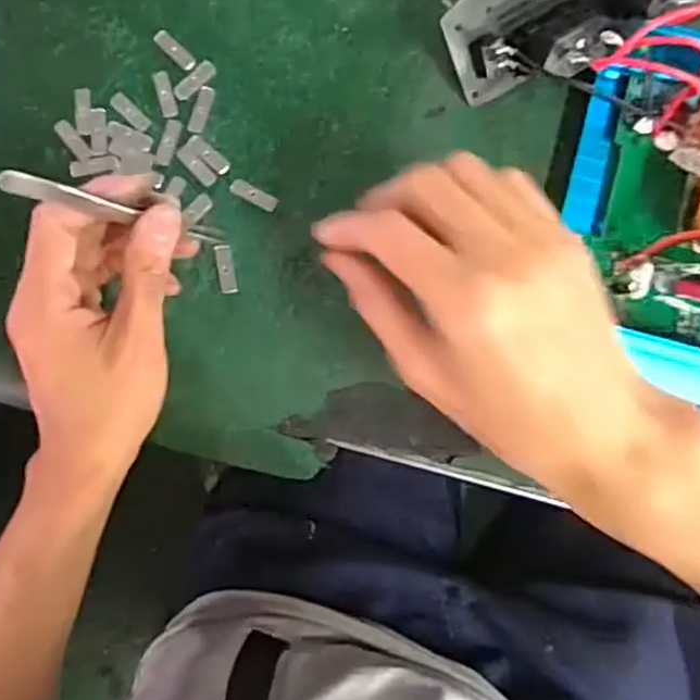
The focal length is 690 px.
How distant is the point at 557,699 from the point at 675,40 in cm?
41.6

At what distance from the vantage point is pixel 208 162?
354mm

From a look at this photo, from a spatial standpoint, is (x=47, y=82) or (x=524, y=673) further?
(x=524, y=673)

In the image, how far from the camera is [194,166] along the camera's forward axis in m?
0.352

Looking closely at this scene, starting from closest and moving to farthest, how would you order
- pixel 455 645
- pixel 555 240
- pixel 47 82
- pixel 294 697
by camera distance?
pixel 555 240
pixel 47 82
pixel 294 697
pixel 455 645

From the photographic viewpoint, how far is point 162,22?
349mm

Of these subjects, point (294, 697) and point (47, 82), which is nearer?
point (47, 82)

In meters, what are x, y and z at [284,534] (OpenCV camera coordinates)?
(-0.053, 0.130, 0.521)

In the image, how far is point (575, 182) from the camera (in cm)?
36.6

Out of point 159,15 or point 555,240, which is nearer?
point 555,240

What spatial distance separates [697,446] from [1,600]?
11.57 inches

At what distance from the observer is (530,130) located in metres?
0.374

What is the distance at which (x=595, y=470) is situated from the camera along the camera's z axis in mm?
271

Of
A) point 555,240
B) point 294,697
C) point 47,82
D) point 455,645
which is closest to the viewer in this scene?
point 555,240

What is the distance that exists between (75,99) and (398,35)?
0.579 ft

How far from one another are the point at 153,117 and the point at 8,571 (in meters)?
0.236

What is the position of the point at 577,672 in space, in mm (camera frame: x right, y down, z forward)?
(144, 211, 530)

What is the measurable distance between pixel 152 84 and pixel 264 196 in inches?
3.44

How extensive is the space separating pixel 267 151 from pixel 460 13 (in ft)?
0.380

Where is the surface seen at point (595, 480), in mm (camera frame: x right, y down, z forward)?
(83, 44, 275)

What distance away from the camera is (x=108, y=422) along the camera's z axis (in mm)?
293

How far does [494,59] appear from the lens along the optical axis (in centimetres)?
34.5

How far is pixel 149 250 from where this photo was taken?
0.282 metres
